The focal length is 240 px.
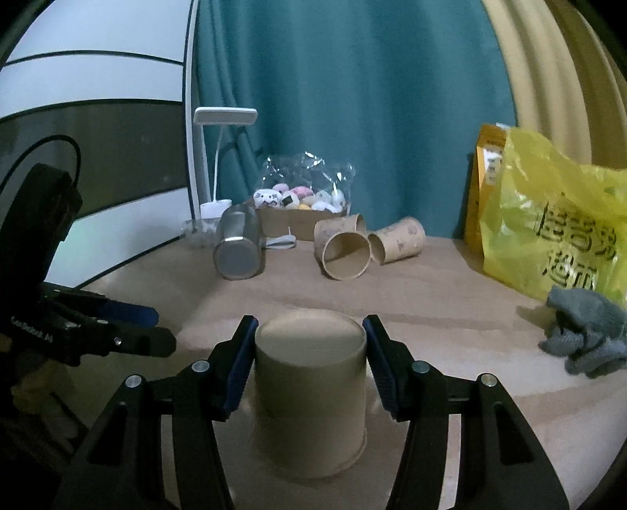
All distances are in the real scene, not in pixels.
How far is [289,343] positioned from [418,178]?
502 mm

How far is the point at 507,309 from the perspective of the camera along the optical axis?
22.9cm

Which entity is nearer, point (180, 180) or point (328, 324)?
point (328, 324)

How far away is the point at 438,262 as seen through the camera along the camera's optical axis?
383 mm

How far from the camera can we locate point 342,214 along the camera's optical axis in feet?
1.576

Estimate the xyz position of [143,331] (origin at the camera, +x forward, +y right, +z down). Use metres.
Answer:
(0.110, -0.096, 0.042)

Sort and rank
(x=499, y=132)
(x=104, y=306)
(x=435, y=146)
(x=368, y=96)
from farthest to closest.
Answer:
(x=368, y=96) → (x=435, y=146) → (x=499, y=132) → (x=104, y=306)

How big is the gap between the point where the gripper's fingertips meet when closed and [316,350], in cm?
3.1

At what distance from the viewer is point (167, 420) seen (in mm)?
127

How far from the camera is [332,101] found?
48.4cm

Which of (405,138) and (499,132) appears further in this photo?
(405,138)

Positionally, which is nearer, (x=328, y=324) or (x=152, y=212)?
(x=328, y=324)

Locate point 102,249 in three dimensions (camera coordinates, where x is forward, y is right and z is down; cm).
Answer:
(36.1, -42.8, -1.8)

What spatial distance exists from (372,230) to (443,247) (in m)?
0.193

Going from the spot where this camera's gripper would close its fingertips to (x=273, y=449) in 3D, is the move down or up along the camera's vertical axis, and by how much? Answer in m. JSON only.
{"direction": "down", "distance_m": 0.072}

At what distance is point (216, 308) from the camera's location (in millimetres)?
279

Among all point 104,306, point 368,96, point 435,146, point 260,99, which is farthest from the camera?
point 260,99

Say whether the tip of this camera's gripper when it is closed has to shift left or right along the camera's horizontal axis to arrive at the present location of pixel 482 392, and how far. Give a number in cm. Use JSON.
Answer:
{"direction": "right", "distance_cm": 5.9}

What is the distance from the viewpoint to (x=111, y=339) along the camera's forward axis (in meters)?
0.094

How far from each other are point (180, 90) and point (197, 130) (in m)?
0.137

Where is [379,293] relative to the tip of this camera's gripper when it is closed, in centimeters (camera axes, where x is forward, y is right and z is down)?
(17.2, 8.9, 1.0)

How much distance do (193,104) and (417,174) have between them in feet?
2.009

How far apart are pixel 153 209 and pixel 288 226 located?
1.092ft

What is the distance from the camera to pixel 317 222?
45.1 cm

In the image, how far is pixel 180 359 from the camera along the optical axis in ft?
0.637

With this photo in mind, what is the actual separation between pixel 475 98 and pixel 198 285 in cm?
66.4

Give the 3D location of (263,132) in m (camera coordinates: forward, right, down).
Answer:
(0.577, -0.123, -0.336)
